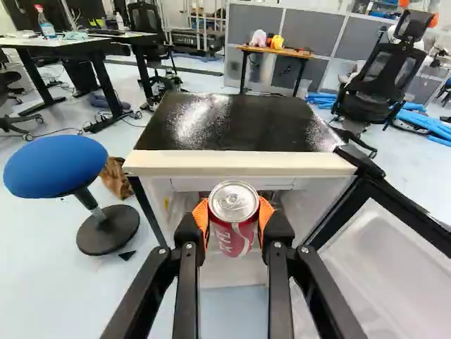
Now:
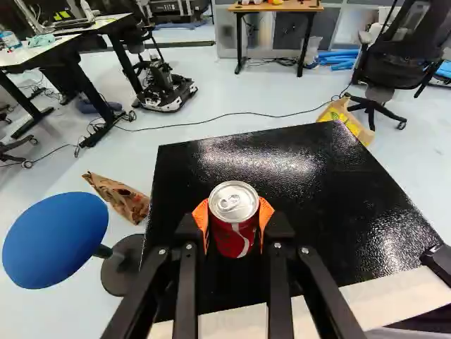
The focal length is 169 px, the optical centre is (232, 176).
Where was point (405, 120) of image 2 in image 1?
[376, 150]
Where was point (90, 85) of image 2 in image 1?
[109, 79]
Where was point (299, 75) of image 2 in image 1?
hidden
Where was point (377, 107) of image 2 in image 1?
[352, 137]
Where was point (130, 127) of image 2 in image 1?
[134, 123]
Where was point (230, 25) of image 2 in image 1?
[237, 61]
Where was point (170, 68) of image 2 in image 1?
[181, 82]
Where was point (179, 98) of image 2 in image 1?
hidden
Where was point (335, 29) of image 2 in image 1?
[323, 76]
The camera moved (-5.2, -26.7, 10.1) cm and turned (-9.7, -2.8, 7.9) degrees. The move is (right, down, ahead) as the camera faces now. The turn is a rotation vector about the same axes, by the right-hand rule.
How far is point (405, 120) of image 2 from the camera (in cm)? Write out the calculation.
In image 1: (376, 150)
Lens distortion: too large to triangulate
Estimated depth ≈ 154.7 cm
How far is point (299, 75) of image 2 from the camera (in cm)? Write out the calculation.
In image 1: hidden, so can't triangulate
Estimated depth ≈ 226.6 cm
